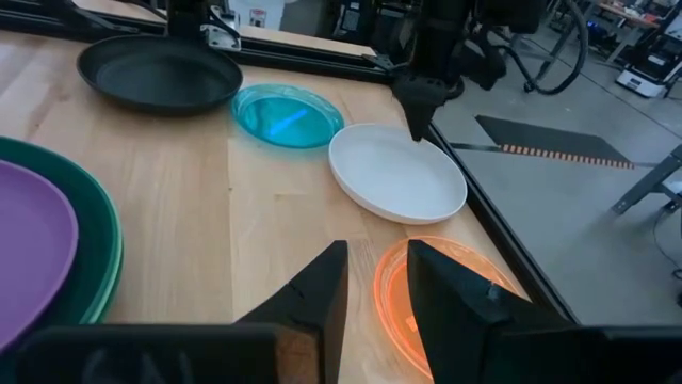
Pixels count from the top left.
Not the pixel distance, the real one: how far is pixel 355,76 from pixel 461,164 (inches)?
10.1
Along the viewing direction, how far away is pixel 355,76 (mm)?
615
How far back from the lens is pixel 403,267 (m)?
0.346
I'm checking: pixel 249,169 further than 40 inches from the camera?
no
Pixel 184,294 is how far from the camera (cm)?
26.7
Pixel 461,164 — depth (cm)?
48.5
